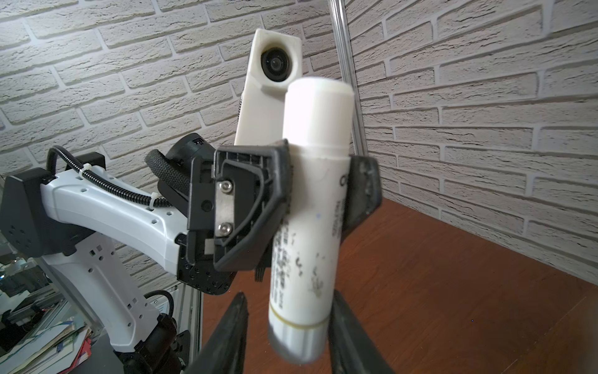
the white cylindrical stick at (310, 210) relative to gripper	Right by 0.009 m, up by 0.051 m, back by 0.007 m.
